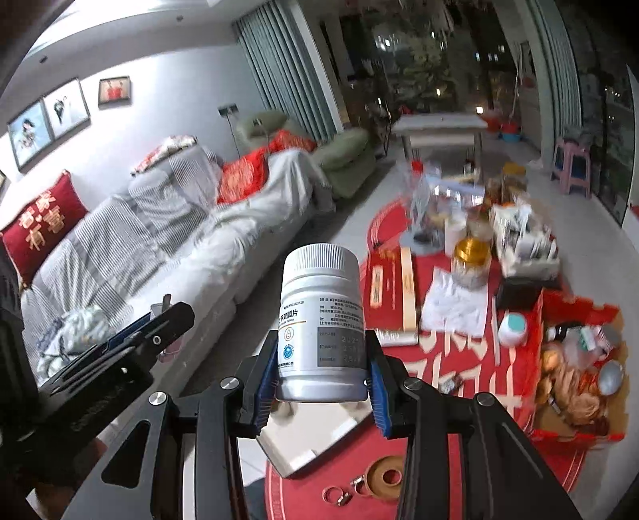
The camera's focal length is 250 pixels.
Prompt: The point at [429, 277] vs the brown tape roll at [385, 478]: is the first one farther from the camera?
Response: yep

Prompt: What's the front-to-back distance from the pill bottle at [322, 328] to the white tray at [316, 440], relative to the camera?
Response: 0.285 m

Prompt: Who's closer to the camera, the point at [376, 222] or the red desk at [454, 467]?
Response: the red desk at [454, 467]

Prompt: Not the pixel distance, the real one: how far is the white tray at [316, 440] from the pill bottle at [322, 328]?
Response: 0.403 m

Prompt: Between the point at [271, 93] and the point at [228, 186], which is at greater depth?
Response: the point at [271, 93]

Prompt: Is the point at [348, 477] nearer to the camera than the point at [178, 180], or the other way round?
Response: the point at [348, 477]

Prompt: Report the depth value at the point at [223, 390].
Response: 0.070 m

